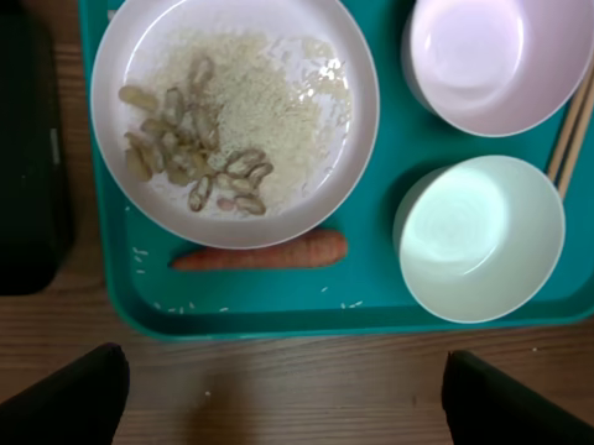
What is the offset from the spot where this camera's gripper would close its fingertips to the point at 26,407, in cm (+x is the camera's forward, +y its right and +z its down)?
(-3.3, -3.9, -0.5)

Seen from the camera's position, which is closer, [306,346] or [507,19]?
[507,19]

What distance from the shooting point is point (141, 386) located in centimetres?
32.5

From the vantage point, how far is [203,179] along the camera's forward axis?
277 mm

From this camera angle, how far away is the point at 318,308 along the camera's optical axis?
32.5cm

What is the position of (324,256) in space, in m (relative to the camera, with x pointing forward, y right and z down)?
(0.288, 0.020, 0.024)

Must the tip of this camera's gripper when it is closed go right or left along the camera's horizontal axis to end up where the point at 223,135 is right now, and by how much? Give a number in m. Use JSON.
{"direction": "left", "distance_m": 0.045}

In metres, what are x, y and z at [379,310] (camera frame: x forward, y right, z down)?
(0.331, 0.067, 0.072)

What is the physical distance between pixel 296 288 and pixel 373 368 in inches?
4.14

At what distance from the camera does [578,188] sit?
1.076 feet

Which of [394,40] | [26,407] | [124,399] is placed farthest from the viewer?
[394,40]

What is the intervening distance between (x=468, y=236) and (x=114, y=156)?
0.887 ft

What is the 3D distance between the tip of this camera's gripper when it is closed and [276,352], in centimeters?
25.0

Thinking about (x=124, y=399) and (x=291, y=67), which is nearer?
(x=124, y=399)

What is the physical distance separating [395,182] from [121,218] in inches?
7.96

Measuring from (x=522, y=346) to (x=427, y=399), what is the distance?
9.8 centimetres

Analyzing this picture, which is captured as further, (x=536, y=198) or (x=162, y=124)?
(x=536, y=198)

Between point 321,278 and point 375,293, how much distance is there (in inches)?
1.88

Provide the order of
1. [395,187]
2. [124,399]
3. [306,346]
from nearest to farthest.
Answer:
[124,399] < [395,187] < [306,346]

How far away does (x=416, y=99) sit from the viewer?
0.293 metres

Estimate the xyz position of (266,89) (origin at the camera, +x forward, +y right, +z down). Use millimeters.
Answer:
(269, -20, -89)

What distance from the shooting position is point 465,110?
0.959ft

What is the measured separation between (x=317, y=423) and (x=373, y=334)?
97 millimetres

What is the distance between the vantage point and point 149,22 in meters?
0.252

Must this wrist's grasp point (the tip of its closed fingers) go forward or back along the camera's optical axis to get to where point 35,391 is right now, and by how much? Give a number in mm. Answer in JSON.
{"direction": "back", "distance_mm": 28}

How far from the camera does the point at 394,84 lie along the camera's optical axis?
288 mm

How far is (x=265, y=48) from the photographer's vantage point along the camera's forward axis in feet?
0.877
